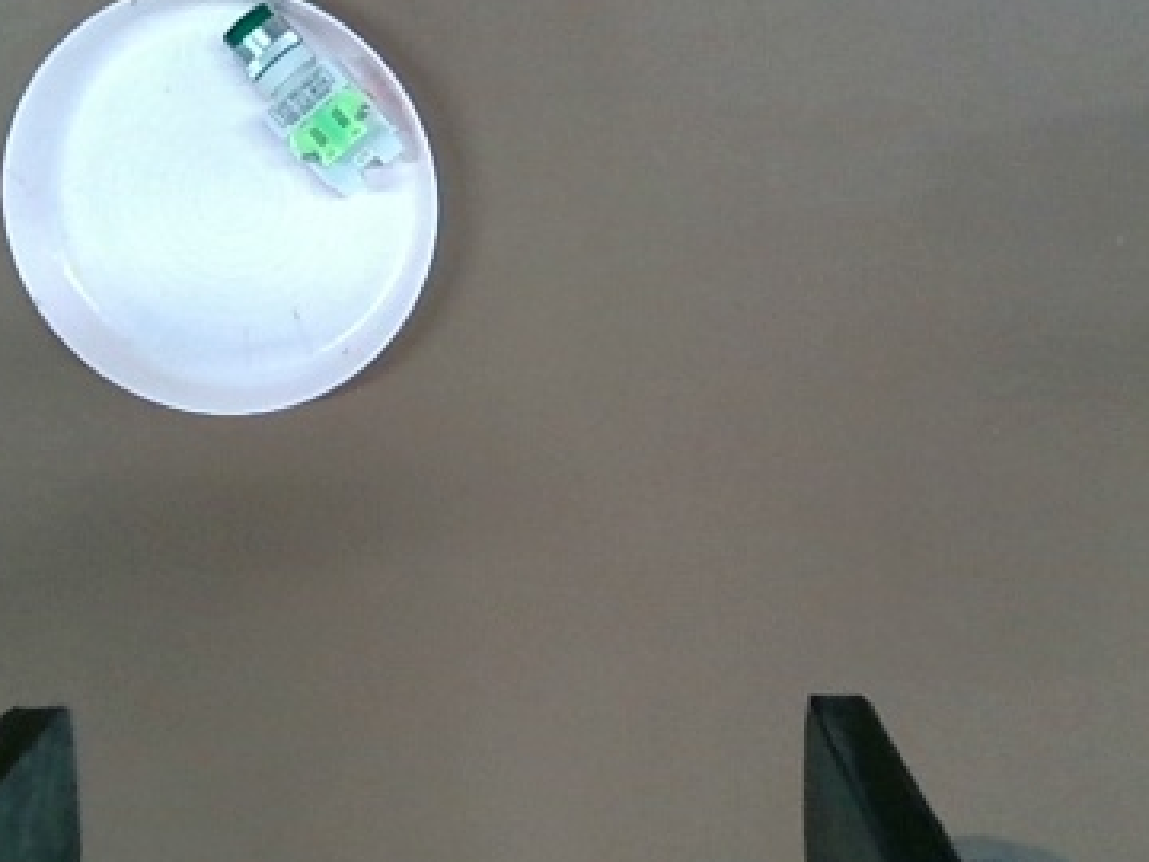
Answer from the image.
Operator: Would taping a card over the right half of the image leave the pink plate located at column 183, row 324 mostly uncovered?
Options: no | yes
Robot: yes
Operator: Within the frame, could more equal-width items be lined up side by side to the right of the pink plate located at column 183, row 324 than to its left?
Options: yes | no
Robot: yes
